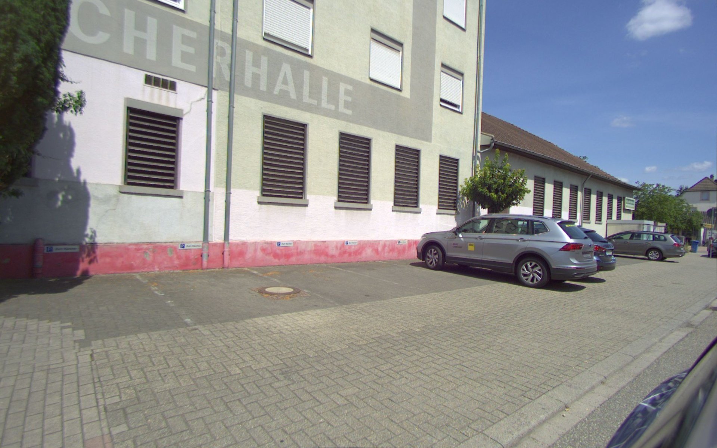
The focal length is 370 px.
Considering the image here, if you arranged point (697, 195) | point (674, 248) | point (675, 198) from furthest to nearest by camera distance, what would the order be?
1. point (697, 195)
2. point (675, 198)
3. point (674, 248)

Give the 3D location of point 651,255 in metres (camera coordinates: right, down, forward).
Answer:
(17.58, 2.05, 21.91)

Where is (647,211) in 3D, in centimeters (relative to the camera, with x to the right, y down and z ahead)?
(2959, -83, 3734)

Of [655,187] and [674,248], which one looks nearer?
[674,248]

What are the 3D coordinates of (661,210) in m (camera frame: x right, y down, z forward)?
(30.29, -0.94, 36.43)

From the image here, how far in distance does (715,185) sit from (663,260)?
2538 inches

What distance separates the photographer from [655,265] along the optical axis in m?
16.1

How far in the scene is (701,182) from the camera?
6527 centimetres

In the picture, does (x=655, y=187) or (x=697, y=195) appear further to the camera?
(x=697, y=195)

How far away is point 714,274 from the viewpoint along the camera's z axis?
43.2 feet

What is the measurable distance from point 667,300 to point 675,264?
1148cm

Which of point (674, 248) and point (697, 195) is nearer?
point (674, 248)

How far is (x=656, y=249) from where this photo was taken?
64.9 ft

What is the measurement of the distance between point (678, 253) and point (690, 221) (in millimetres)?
30125

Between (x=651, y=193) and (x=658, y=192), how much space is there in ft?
1.90

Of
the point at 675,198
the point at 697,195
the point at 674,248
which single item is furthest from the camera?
the point at 697,195

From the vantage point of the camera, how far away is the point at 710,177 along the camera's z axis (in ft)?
213

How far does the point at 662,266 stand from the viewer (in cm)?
1600

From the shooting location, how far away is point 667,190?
42399mm

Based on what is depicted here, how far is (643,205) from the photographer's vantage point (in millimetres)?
37733

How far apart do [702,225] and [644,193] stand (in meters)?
10.6

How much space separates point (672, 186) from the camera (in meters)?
36.0

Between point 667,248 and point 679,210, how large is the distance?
69.6ft
